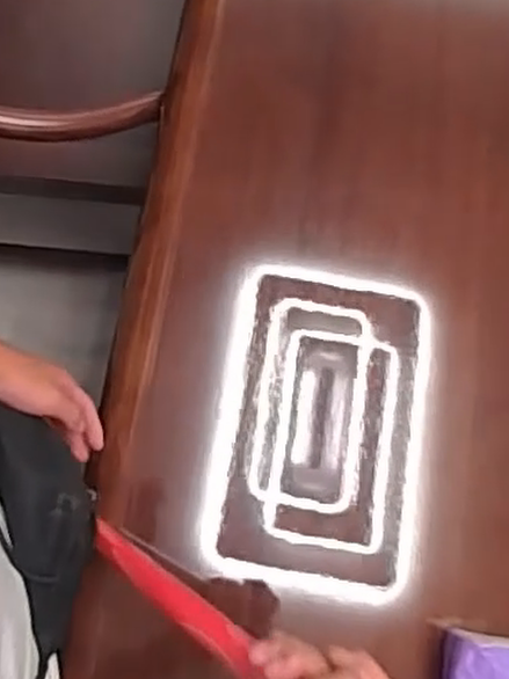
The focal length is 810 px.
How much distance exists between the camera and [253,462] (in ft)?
8.548

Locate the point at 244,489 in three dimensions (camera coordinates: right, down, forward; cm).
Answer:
(-3.9, 46.0, 264.4)

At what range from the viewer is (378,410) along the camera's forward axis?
8.550 feet

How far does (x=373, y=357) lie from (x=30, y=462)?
202.7 centimetres

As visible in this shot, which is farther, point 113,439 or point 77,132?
point 77,132

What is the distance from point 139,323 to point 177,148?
18.7 cm

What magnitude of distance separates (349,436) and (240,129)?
1891mm

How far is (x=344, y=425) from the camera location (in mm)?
2631

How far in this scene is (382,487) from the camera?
264.5 centimetres

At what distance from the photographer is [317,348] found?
259.6cm

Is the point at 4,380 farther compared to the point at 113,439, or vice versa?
the point at 113,439

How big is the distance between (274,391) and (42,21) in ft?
5.209

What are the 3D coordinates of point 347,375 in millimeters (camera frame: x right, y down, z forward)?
(282, 105, 2602)

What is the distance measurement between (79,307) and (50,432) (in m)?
1.333

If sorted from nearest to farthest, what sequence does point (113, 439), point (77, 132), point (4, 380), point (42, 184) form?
point (4, 380), point (113, 439), point (77, 132), point (42, 184)

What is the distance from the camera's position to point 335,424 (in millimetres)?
2626

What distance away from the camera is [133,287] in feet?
2.615

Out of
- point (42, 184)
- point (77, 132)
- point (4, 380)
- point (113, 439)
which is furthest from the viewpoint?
point (42, 184)

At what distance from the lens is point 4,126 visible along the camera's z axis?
79.6cm

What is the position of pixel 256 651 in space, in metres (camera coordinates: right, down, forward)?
(0.000, 0.183, 0.518)

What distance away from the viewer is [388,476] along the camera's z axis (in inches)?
102.93

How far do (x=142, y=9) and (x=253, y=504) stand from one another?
5.670ft
